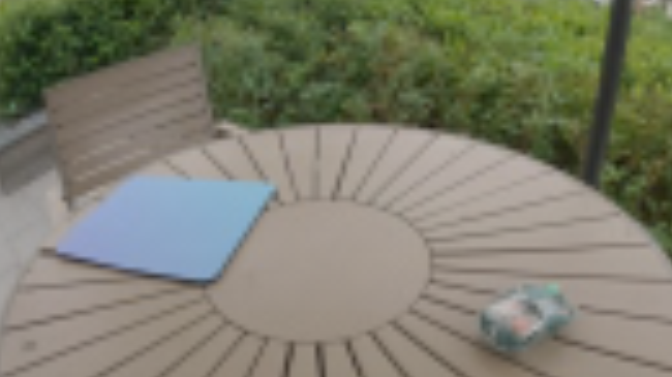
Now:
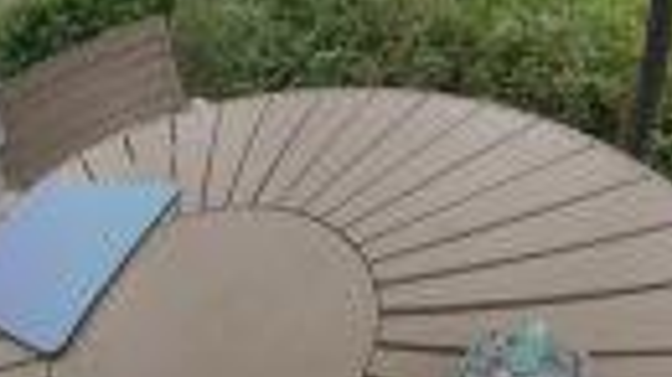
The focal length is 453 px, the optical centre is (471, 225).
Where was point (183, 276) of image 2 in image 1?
[300, 237]
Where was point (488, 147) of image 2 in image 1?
[483, 170]
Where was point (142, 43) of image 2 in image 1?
[181, 67]
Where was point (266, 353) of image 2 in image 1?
[371, 274]
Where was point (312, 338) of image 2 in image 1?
[397, 266]
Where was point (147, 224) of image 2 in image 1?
[259, 207]
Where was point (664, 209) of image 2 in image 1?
[597, 210]
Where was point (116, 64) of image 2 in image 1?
[155, 84]
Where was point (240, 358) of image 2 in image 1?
[355, 277]
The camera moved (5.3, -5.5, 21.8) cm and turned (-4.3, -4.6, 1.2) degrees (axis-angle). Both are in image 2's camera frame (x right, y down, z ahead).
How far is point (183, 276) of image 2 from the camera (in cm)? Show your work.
Same point in image 1: (300, 237)
Lens distortion: too large to triangulate
Depth ≈ 27.1 cm
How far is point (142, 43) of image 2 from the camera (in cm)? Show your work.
Same point in image 1: (181, 67)
Lens distortion: too large to triangulate
Depth ≈ 76.5 cm
